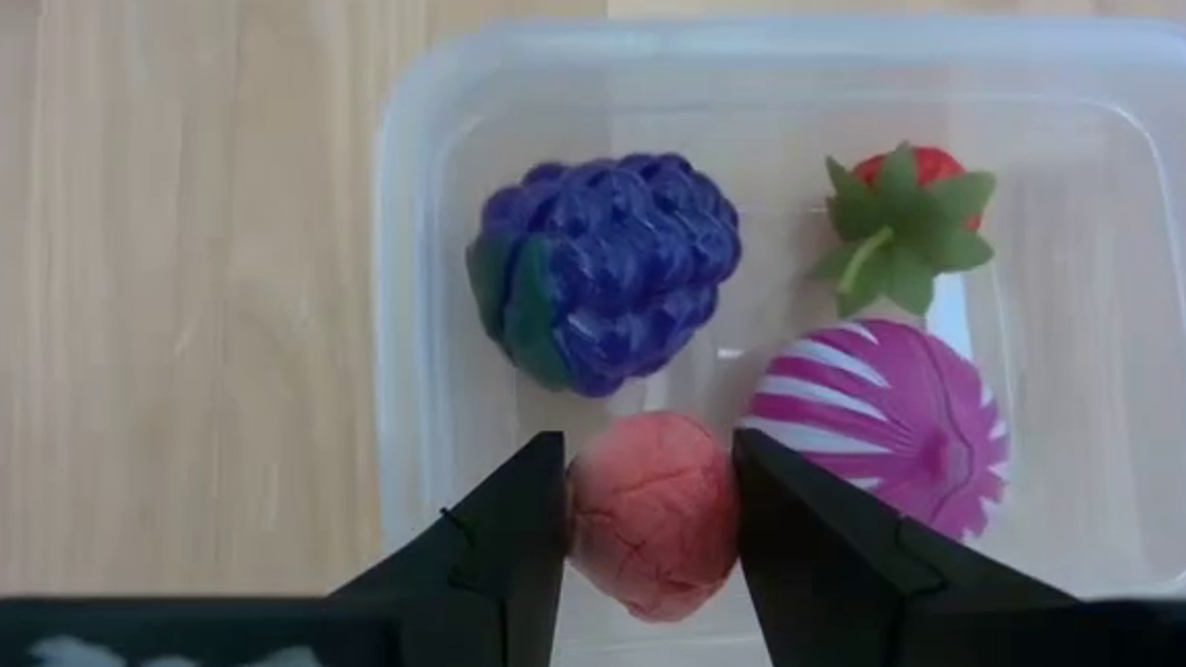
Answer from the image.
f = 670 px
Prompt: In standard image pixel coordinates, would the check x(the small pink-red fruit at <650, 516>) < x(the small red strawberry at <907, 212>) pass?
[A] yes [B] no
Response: A

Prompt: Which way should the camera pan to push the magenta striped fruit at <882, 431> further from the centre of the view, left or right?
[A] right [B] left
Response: B

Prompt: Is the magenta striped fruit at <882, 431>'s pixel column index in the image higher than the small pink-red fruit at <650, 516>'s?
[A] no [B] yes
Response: B

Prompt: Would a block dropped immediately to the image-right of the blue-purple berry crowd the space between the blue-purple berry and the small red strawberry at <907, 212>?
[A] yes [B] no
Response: A

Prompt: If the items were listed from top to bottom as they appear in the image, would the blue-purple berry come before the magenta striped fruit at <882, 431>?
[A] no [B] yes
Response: B

